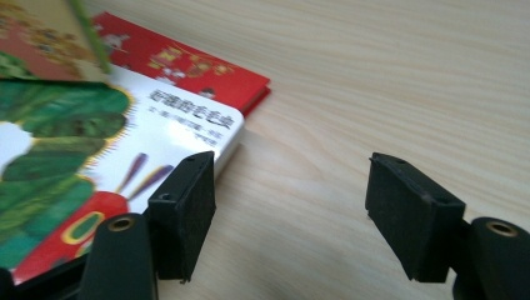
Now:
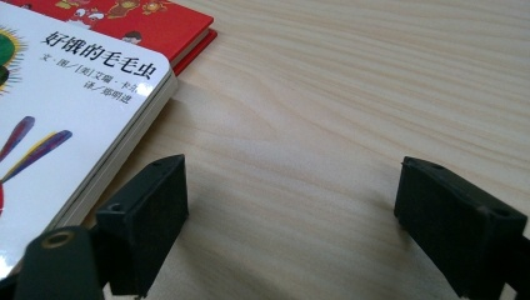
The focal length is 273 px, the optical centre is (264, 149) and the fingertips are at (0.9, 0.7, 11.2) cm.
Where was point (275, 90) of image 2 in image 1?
[320, 139]
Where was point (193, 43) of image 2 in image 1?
[253, 98]
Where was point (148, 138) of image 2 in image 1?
[222, 174]
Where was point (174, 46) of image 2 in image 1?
[239, 101]
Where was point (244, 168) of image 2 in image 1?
[297, 202]
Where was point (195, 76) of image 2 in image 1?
[255, 125]
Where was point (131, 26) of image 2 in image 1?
[206, 84]
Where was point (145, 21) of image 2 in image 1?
[217, 80]
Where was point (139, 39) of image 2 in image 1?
[212, 94]
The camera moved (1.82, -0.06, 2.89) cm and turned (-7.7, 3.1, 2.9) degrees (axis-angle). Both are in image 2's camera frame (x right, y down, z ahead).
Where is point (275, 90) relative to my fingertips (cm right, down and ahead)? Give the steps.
In image 1: (320, 139)
Lens distortion: small
Without the rotation = (320, 139) rotated by (7.7, -3.1, -2.9) degrees = (304, 100)
Disparity in x = 304 - 275 = 29 px
Pixels from centre = 304 - 264 = 40 px
Depth = (focal length * move right - pixels from centre * move ahead) / disparity = (273 * 1.82 - 40 * 2.89) / 29 = (496.86 - 115.6) / 29 = 381.26 / 29 = 13.1 cm
Right of the camera = (x - centre x) * depth / focal length = (275 - 264) * 13.1 / 273 = 0.5 cm
Down from the camera = (y - centre y) * depth / focal length = (90 - 149) * 13.1 / 273 = -2.8 cm
Offset = (right, down, depth) - fingertips = (0.5, -2.8, 13.1) - (0.9, 0.7, 11.2) = (-0.4, -3.5, 1.9) cm
Would closing now pinch that exact spot? no
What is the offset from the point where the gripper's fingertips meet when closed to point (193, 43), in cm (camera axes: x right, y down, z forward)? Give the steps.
In image 1: (253, 98)
Lens distortion: small
Without the rotation = (253, 98) rotated by (7.7, -3.1, -2.9) degrees = (234, 60)
Disparity in x = 234 - 193 = 41 px
Pixels from centre = 234 - 264 = -30 px
Depth = (focal length * move right - pixels from centre * move ahead) / disparity = (273 * 1.82 - (-30) * 2.89) / 41 = (496.86 - (-86.7)) / 41 = 583.56 / 41 = 14.2 cm
Right of the camera = (x - centre x) * depth / focal length = (193 - 264) * 14.2 / 273 = -3.7 cm
Down from the camera = (y - centre y) * depth / focal length = (43 - 149) * 14.2 / 273 = -5.5 cm
Offset = (right, down, depth) - fingertips = (-3.7, -5.5, 14.2) - (0.9, 0.7, 11.2) = (-4.6, -6.2, 3.0) cm
Would closing now pinch that exact spot? no
